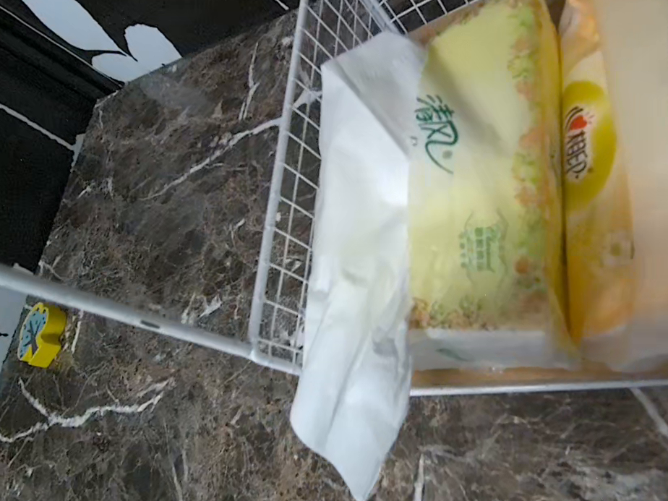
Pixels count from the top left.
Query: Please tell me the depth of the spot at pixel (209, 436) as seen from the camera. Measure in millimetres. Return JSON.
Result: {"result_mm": 295}
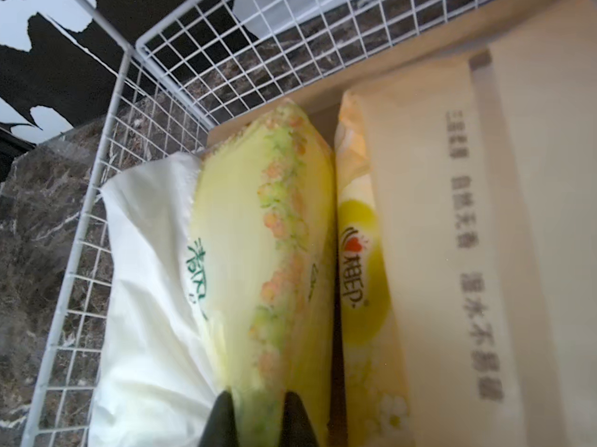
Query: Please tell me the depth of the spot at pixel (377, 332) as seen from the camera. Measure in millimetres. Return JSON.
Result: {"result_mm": 96}
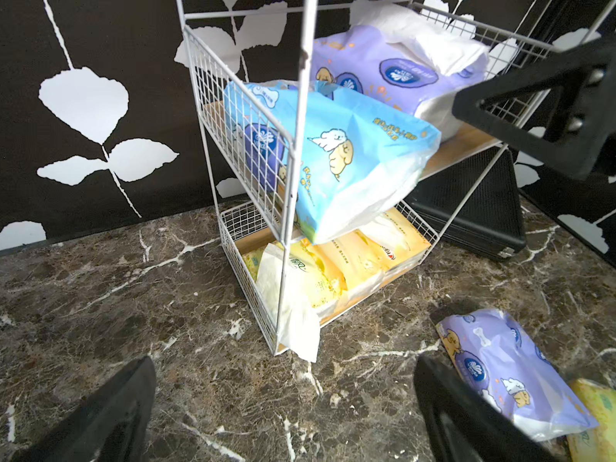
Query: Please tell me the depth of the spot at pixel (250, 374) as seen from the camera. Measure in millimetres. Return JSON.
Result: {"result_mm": 344}
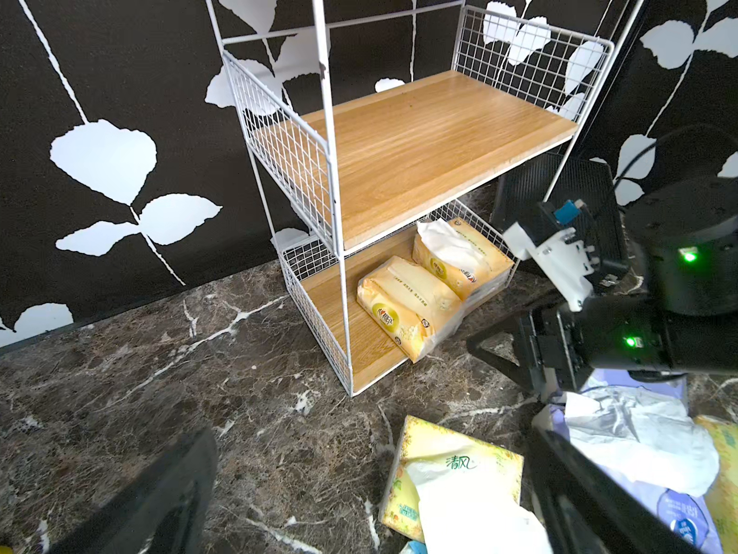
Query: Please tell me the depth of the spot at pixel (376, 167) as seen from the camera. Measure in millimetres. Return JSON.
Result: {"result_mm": 276}
